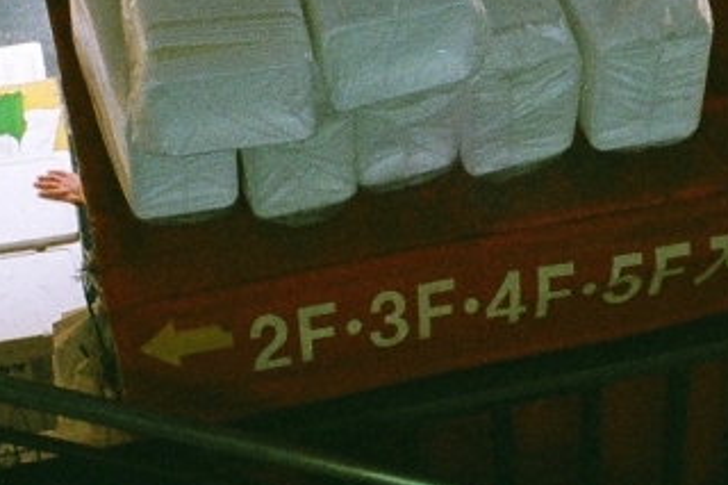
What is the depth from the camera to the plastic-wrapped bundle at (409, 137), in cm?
401.2
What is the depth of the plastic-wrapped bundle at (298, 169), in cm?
393.6
